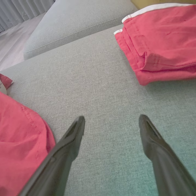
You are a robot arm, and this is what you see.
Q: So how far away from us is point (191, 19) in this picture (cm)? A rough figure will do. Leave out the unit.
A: 20
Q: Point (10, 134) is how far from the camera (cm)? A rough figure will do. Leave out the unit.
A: 20
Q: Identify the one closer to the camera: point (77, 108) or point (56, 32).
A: point (77, 108)
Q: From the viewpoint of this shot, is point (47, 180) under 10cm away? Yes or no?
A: yes
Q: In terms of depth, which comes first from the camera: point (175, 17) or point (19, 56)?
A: point (175, 17)
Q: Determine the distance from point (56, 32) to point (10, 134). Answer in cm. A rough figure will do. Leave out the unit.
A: 52
